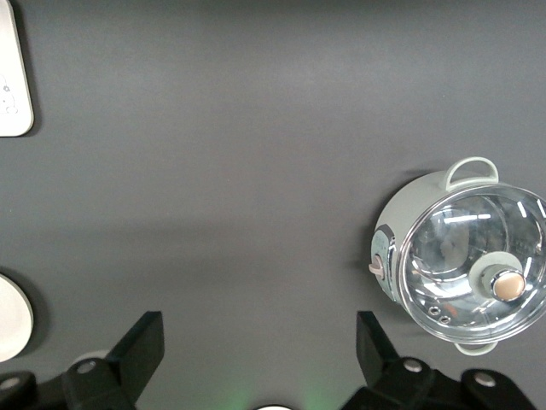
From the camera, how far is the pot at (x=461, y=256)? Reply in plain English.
The z-distance from the camera to the pot at (x=461, y=256) is 55.2 cm.
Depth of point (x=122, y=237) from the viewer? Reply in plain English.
Point (x=122, y=237) sits 58.8 cm from the camera.
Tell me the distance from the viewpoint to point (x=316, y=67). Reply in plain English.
The z-distance from the camera to point (x=316, y=67) is 52.2 cm.
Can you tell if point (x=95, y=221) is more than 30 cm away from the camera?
Yes.
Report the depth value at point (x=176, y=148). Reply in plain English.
The camera is separated from point (x=176, y=148) by 55.1 cm.
